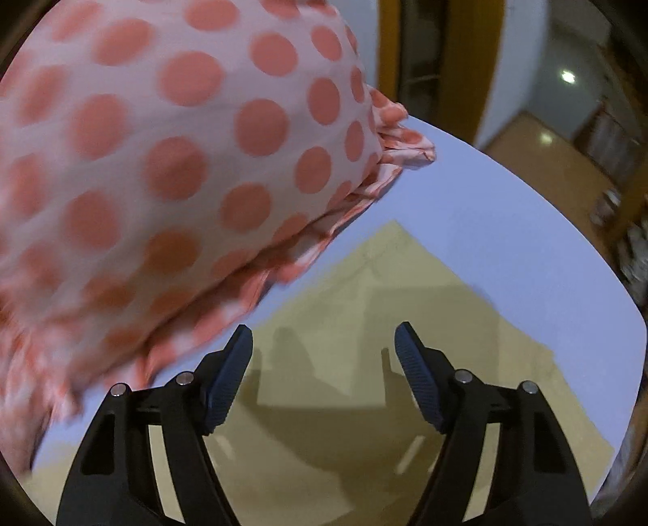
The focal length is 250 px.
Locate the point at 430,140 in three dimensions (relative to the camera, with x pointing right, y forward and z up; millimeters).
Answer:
(145, 287, 167)

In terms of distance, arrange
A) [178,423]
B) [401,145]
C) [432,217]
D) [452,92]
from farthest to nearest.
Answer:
[452,92]
[401,145]
[432,217]
[178,423]

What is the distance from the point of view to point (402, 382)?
13.8cm

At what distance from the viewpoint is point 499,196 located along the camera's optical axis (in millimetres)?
223

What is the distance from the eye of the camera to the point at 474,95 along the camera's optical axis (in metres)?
0.846

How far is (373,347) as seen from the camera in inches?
5.98

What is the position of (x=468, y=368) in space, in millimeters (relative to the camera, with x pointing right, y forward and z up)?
(98, 137, -70)

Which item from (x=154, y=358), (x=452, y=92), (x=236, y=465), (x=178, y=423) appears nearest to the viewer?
(x=178, y=423)

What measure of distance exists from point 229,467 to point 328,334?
11.5 centimetres

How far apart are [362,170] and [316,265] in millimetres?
89

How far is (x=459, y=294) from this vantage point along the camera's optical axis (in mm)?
167

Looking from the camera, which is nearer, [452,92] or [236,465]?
[236,465]

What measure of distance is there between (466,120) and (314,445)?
1411mm

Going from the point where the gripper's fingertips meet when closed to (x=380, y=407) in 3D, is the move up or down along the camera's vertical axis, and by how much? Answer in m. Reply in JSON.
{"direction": "down", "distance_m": 0.050}

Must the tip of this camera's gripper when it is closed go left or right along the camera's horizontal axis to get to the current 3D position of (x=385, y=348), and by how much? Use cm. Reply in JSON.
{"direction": "right", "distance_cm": 3.9}

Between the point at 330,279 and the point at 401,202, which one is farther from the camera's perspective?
the point at 401,202

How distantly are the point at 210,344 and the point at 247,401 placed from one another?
50 mm

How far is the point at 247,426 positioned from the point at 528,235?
0.298m

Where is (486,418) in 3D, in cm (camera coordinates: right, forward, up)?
(4.6, 4.9, -4.3)

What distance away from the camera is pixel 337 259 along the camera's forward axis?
19.3cm

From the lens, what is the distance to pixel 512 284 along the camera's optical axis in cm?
16.7

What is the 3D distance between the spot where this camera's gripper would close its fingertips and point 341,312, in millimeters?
40

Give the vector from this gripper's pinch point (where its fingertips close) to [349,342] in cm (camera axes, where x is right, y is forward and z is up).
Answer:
(1.6, 2.6, -1.4)

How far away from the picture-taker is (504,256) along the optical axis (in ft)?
0.597

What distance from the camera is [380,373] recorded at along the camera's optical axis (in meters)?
0.142

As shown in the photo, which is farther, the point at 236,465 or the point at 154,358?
the point at 154,358

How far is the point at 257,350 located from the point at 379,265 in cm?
10.7
